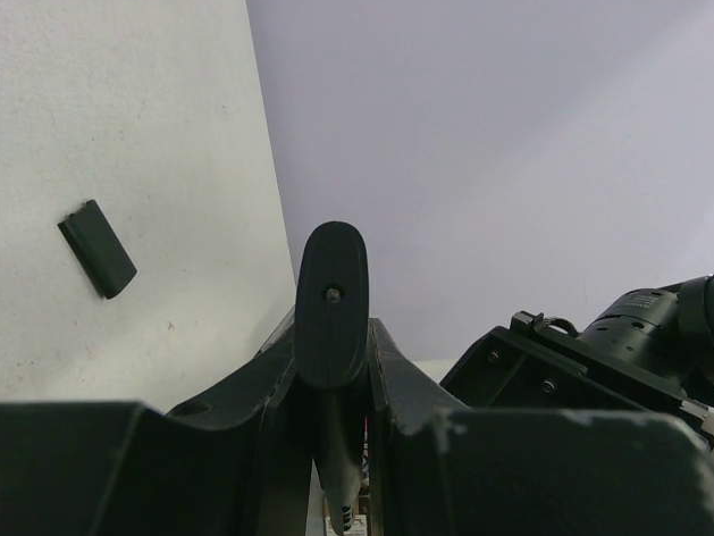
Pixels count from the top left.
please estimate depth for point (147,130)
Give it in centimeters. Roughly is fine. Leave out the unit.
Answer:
40
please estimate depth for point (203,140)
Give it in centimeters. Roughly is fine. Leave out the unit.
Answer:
51
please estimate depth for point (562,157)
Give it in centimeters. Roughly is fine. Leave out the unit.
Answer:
76
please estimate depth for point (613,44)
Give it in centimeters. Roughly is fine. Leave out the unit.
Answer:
72
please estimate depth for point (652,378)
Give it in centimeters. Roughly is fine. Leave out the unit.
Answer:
20
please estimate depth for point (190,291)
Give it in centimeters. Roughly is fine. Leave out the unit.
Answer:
44
